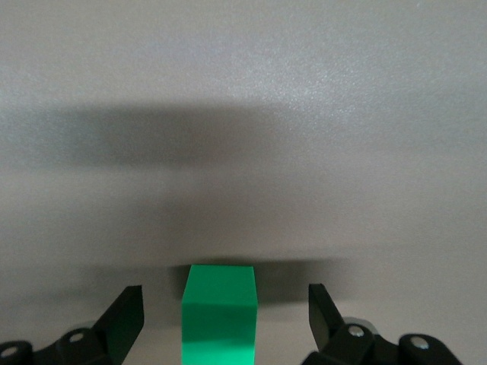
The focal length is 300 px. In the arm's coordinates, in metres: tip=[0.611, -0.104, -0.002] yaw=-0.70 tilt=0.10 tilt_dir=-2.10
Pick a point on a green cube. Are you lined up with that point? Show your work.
Green cube: pixel (219, 312)
Going straight down, the gripper lands at: (226, 290)
Gap right in the image: about -0.001 m
Gap up in the image: about 0.010 m (measured parallel to the ground, though from here the point appears below the landing spot)
Image right, in the arm's axes = (cos(yaw), sin(yaw)) = (cos(-0.70), sin(-0.70)) = (0.765, -0.644)
Image up, in the arm's axes = (-sin(yaw), cos(yaw)) = (0.644, 0.765)
Move = gap right * image right + gap up * image up = -0.001 * (0.765, -0.644) + 0.010 * (0.644, 0.765) = (0.006, 0.008) m
New position = tip + move = (0.611, -0.104) + (0.006, 0.008) = (0.617, -0.096) m
Length of the move = sqrt(0.006^2 + 0.008^2) = 0.010 m
Lined up (within 0.02 m)? 0.010 < 0.02, so yes
